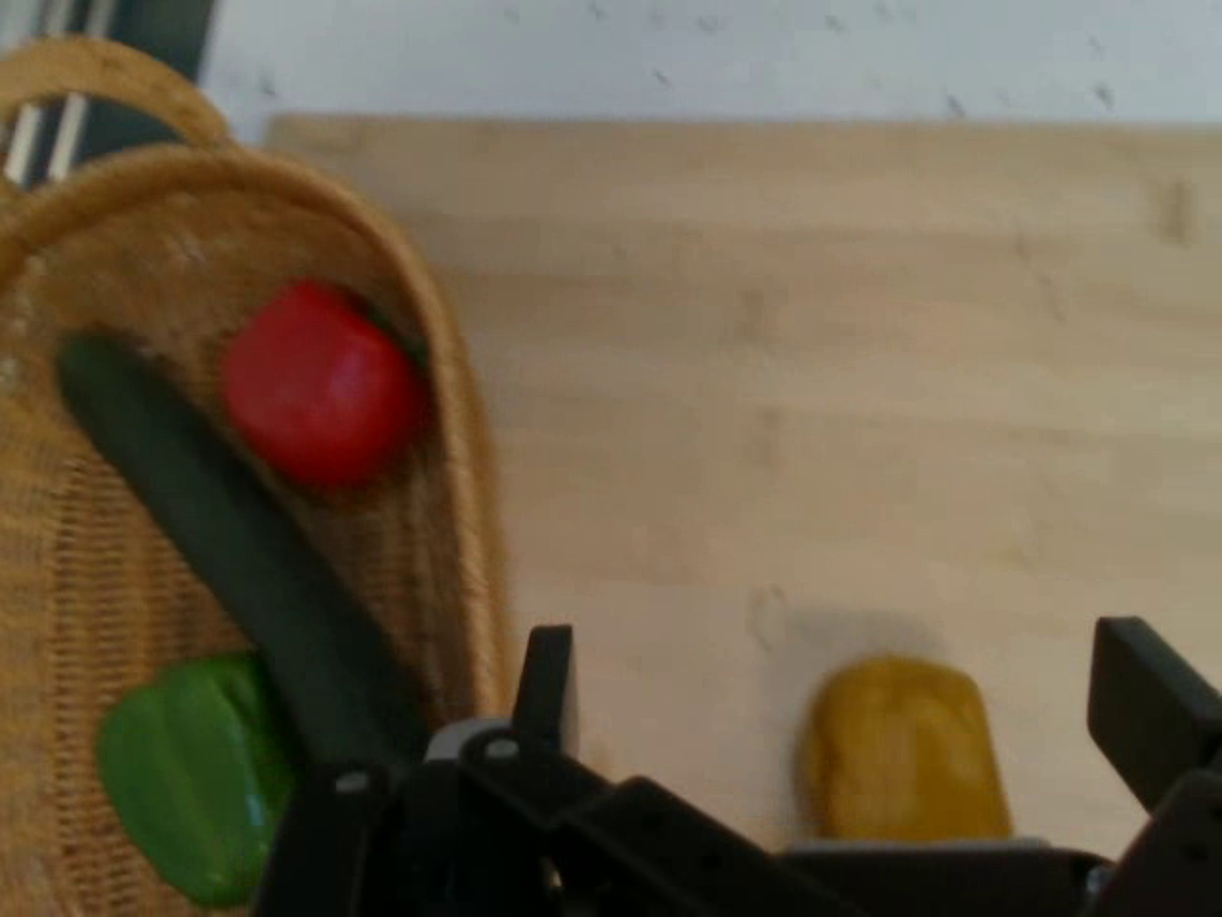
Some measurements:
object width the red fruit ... 7.1 centimetres
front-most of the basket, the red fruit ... the red fruit
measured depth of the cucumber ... 36.2 centimetres
